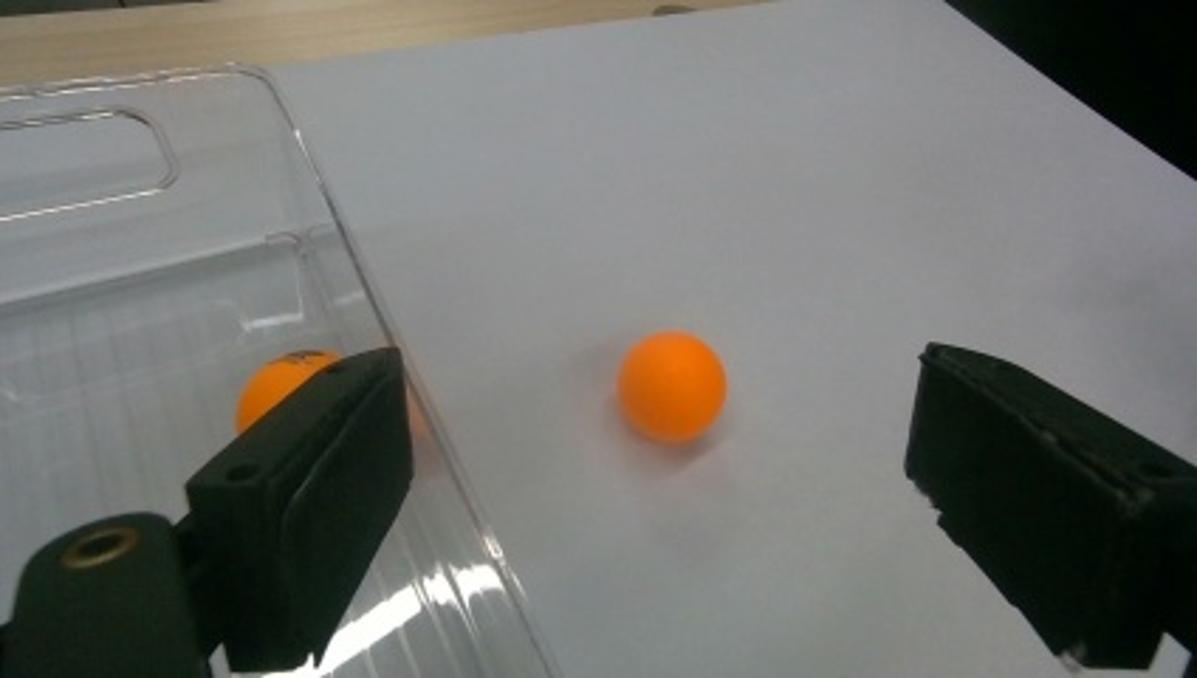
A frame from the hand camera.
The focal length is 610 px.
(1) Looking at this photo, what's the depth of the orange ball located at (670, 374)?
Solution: 0.212 m.
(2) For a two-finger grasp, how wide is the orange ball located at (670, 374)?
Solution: 0.037 m.
